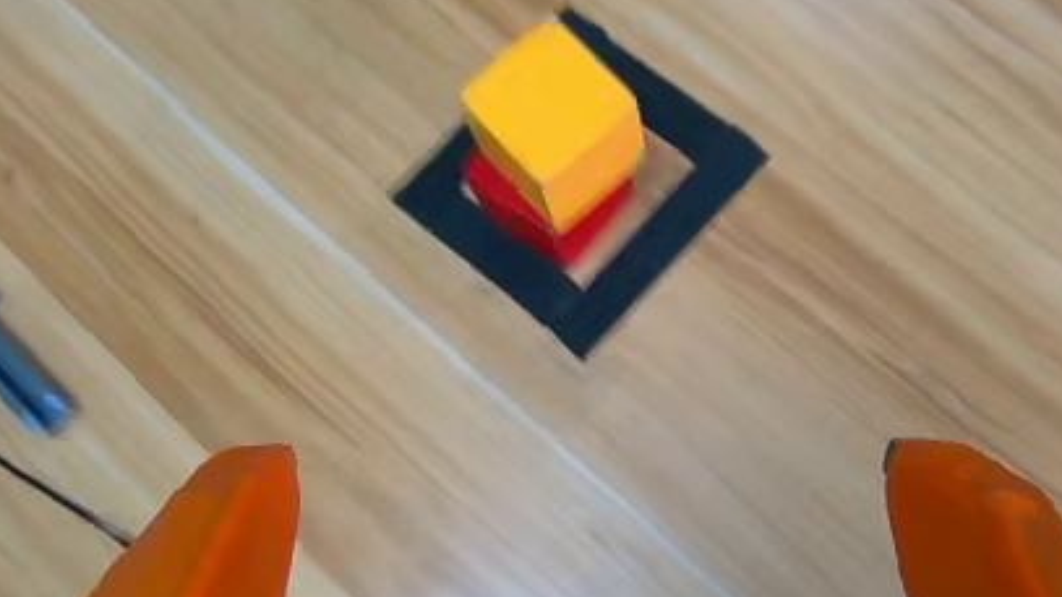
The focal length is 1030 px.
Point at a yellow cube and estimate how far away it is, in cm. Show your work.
Position in the image: (549, 113)
Edge pixels: (498, 61), (616, 186)
Span in pixels = √((616 - 498)² + (186 - 61)²) = 172 px
Physical span ≈ 5.3 cm
Distance = focal length × physical span / span in pixels = 1030 × 5.3 / 172 = 31.7 cm
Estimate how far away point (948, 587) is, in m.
0.125
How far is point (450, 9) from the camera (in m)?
0.406
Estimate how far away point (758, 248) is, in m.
0.368
